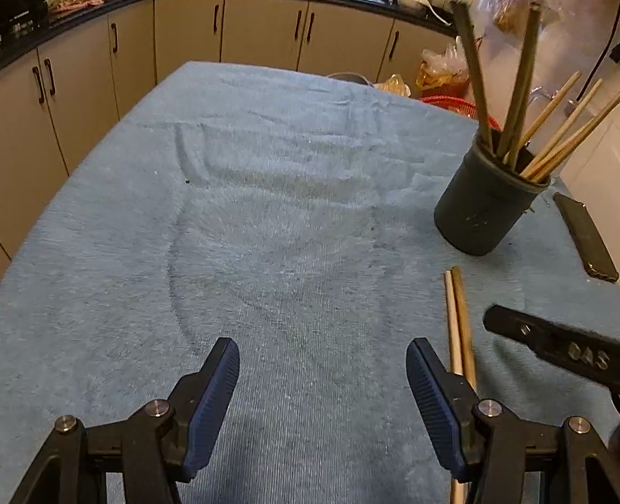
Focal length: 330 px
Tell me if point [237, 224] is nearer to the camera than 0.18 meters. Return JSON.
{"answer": false}
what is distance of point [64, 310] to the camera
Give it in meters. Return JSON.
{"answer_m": 0.182}
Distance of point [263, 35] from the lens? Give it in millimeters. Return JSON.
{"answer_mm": 1209}
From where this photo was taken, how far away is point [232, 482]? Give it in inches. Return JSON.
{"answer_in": 5.6}
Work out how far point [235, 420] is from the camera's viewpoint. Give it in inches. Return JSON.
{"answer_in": 6.6}
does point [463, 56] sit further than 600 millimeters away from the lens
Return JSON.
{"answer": true}
